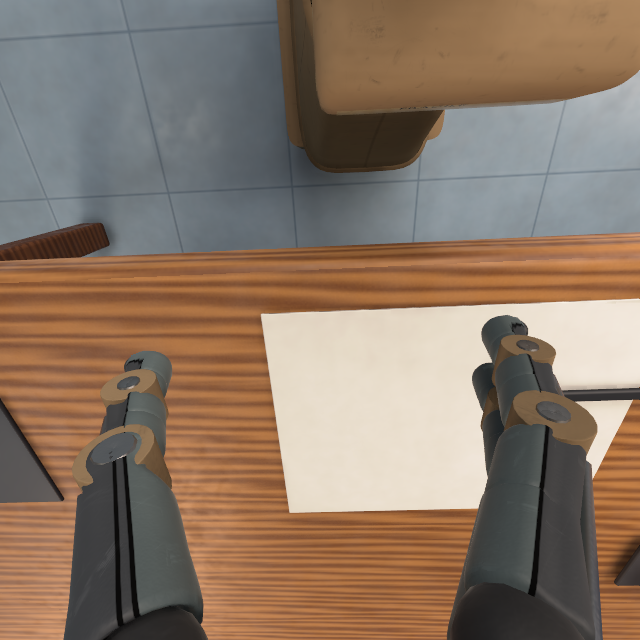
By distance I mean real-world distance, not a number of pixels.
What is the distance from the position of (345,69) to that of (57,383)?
0.467 m

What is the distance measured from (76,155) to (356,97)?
42.76 inches

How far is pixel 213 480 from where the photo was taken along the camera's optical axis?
47.3 centimetres

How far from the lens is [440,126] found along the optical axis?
73.0 cm

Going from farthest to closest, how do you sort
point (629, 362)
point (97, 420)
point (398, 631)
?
point (398, 631)
point (97, 420)
point (629, 362)

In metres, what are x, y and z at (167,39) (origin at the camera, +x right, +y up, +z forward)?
(-0.408, 0.750, 0.849)

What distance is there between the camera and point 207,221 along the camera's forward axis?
1.061 meters

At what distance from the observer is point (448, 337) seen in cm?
35.7

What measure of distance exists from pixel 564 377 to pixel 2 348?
66.4cm

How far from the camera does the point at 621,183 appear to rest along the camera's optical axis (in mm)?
1001

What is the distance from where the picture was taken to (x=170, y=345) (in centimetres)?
36.7

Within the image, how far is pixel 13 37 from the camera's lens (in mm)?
849

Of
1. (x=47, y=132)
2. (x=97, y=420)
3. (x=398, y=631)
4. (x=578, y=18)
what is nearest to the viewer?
(x=578, y=18)

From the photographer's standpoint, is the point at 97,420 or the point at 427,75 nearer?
the point at 427,75

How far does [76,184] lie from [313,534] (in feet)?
3.940

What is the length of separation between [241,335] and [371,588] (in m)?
0.591

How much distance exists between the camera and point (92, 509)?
6.1cm

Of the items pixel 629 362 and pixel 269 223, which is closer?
pixel 629 362

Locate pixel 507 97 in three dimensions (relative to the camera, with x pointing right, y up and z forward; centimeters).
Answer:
(17.9, 21.2, 30.3)

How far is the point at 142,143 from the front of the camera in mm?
959

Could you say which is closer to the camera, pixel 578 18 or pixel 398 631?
pixel 578 18

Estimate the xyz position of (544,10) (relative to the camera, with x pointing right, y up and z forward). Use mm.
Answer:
(171, 236, 242)

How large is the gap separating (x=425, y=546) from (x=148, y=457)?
635mm
